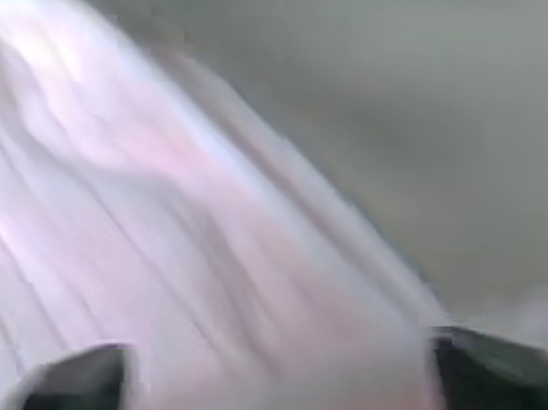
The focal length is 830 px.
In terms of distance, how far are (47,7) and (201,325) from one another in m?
0.14

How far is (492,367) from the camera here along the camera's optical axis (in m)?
0.09

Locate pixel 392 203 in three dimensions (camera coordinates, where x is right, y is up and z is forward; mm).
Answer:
(32, 0, 232)

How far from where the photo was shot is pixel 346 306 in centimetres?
20.9

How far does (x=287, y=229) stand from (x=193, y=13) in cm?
12.2

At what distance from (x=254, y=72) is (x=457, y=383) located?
0.20 metres

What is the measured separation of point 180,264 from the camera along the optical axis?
0.23m

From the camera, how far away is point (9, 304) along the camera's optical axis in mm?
239

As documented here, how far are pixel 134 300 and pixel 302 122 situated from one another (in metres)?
0.08

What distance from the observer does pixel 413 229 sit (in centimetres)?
22.5

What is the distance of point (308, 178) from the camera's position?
24.5 centimetres

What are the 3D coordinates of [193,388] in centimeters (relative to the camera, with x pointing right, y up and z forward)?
(-2.0, -4.5, 19.8)

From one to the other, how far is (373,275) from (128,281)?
0.221 feet

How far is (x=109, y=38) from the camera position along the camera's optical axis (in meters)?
0.29

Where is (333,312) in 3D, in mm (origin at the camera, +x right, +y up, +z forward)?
(15, -27, 208)

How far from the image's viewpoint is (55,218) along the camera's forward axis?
0.823 ft

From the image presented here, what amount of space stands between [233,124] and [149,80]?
32 mm

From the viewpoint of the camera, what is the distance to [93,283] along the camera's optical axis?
23.2cm
